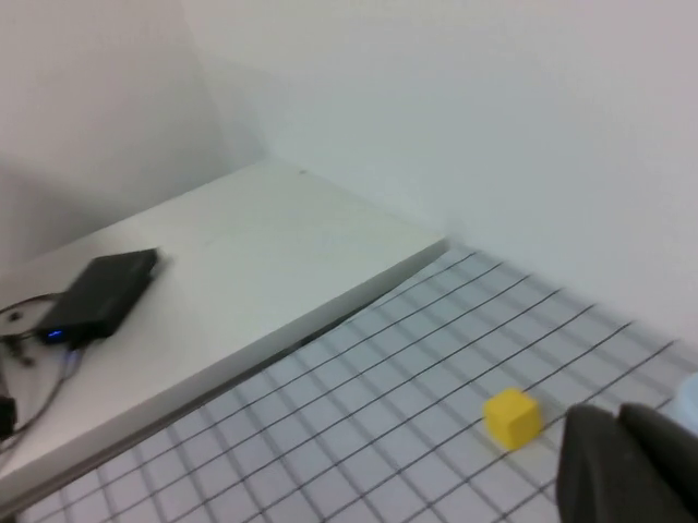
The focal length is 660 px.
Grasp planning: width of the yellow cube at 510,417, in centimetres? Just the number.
5.3
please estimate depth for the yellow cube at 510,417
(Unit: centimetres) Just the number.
58.8
